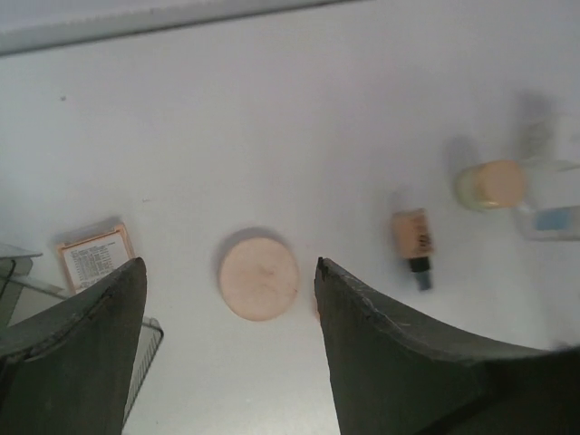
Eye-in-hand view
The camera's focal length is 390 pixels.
Select right or left: where is the round peach powder disc relative to the gripper jaws in the photo?
(A) left (B) right
B
Which way should the gripper move sideways to get away from the tan bottle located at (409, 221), left or right?
(A) right (B) left
B
Would the gripper's fingertips pass the tan bottle on a forward move of 9.1 cm?
(A) Yes (B) No
B
